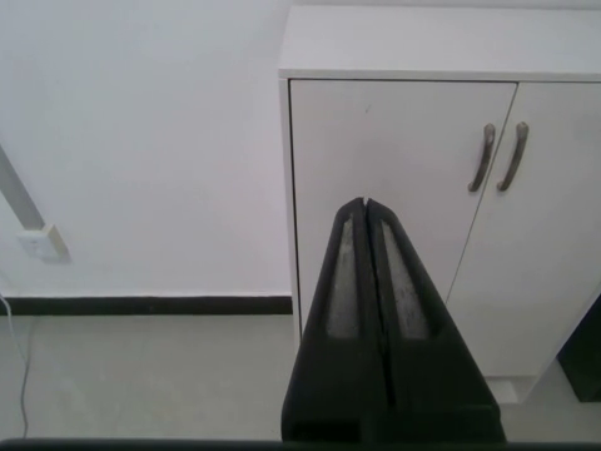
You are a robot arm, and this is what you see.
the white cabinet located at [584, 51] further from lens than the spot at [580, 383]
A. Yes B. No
B.

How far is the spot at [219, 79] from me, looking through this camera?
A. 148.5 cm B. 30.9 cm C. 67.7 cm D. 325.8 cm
C.

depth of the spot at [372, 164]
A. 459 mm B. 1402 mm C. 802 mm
A.

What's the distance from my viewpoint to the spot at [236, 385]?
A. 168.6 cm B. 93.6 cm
B.

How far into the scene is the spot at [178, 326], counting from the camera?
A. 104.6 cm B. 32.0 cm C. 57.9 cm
A.

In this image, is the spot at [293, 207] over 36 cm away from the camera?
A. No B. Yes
B.

